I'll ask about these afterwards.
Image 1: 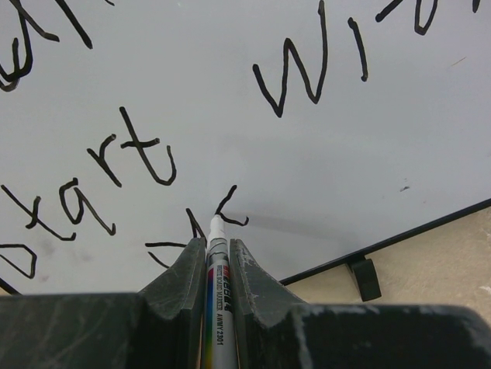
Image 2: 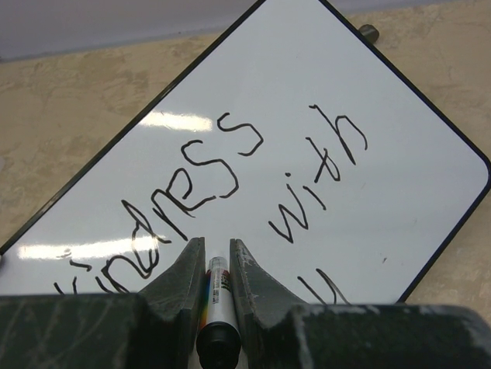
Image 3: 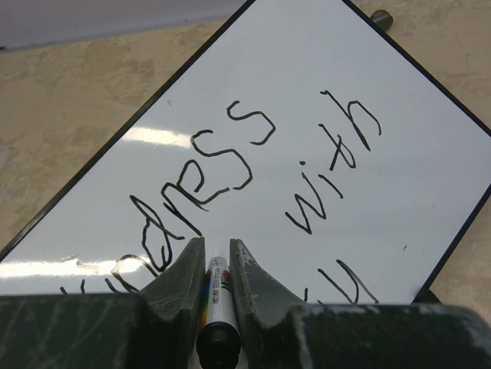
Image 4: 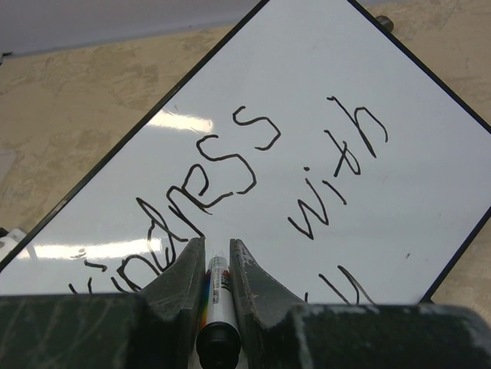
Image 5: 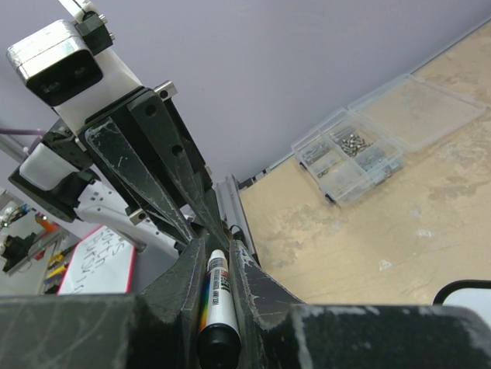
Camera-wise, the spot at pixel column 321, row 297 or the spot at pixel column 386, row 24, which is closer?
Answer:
The spot at pixel column 321, row 297.
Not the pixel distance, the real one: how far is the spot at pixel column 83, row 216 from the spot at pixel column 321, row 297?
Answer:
16.0 inches.
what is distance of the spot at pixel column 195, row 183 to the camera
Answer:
9.0 inches.
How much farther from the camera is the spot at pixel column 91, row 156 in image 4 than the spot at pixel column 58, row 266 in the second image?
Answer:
10.9 inches.
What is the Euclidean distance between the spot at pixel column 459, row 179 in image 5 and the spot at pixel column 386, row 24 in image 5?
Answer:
14.7 inches.
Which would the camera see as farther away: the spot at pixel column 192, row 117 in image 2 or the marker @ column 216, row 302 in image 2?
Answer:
The spot at pixel column 192, row 117 in image 2.
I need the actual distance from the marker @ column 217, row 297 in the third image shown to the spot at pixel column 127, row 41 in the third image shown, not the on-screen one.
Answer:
25.7 inches.
